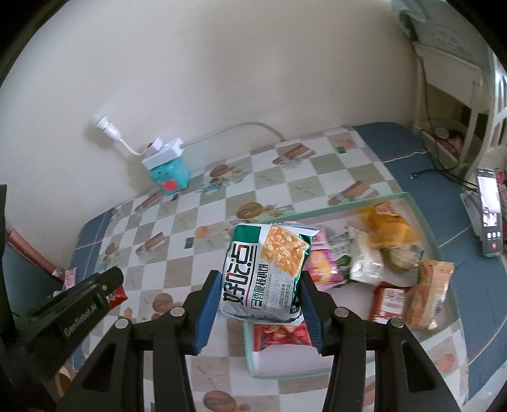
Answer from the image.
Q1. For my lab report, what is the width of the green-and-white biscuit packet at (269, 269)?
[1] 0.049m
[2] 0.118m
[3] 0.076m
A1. 1

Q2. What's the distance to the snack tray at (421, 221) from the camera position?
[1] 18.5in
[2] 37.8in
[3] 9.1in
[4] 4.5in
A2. 3

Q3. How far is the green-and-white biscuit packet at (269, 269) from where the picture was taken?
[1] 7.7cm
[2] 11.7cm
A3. 2

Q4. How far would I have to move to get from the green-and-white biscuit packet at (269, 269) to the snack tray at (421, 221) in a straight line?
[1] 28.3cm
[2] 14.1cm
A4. 1

